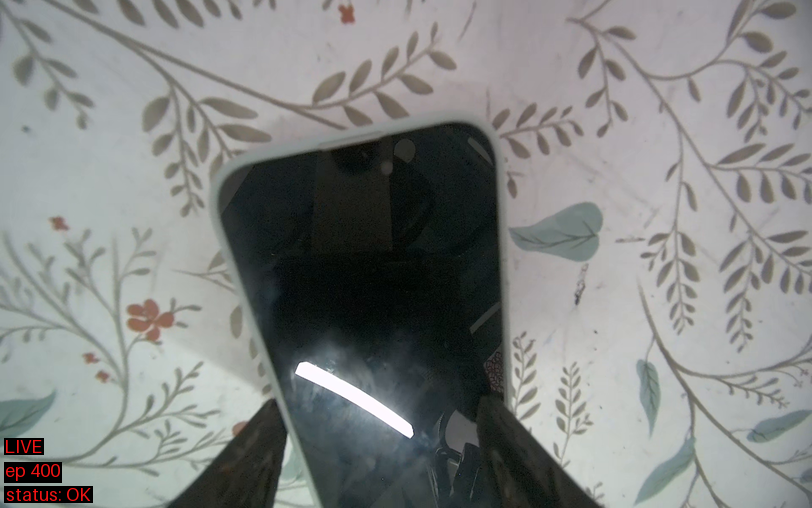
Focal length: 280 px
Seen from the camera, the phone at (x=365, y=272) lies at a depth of 3 inches.
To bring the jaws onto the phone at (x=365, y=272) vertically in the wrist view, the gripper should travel 2 inches up.
